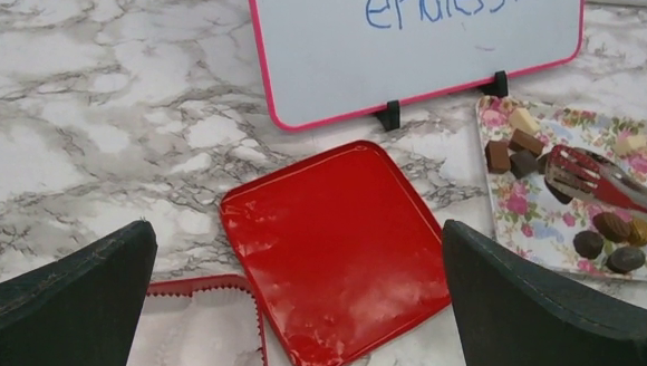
I need the actual distance from the flower-patterned tray at (534, 214) to the red lid at (334, 248), not the on-screen one. [millimetres] Digits only.
Answer:
222
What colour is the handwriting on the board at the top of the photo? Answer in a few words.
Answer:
Blue
depth from camera for the red lid at (334, 248)
[millimetres] Digits only.
Answer:
447
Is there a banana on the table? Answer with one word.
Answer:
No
What's the range from the camera to point (637, 296)? [millimetres] Digits only.
Answer:
484
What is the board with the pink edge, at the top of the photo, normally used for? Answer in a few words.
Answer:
Writing erasable notes
What's the depth of point (154, 32) in this frame? [millimetres] Digits only.
Answer:
549
